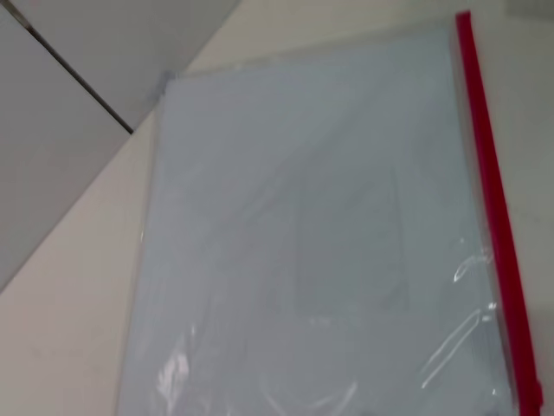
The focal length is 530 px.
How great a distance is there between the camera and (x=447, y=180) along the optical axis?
30.5 cm

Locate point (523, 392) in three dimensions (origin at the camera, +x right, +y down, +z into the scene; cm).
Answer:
(11.7, 8.5, 24.8)

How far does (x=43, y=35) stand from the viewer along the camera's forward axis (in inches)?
12.86

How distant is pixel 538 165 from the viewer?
11.51 inches

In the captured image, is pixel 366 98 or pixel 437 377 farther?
pixel 366 98

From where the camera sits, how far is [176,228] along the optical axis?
1.171 feet

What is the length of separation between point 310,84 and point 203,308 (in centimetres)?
17.0

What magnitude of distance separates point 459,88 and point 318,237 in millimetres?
127

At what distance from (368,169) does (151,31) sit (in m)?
0.19

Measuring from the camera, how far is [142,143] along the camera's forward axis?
40.2cm

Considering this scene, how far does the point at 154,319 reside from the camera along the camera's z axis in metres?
0.33

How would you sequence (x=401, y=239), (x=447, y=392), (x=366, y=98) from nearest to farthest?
(x=447, y=392)
(x=401, y=239)
(x=366, y=98)

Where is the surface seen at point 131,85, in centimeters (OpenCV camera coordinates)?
(-10.3, -9.2, 39.0)

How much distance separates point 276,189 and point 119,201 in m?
0.12

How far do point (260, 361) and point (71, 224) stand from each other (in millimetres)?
186

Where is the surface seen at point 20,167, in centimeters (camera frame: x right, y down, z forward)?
(-16.7, -2.8, 35.4)

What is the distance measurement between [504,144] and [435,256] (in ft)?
0.26

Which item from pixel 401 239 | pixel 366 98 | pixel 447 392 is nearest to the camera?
pixel 447 392

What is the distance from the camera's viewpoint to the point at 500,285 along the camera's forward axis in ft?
0.89

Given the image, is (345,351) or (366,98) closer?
(345,351)

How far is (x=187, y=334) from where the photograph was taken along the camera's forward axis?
320 millimetres

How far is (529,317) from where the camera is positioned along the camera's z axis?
26.1 cm

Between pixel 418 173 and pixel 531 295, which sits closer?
pixel 531 295
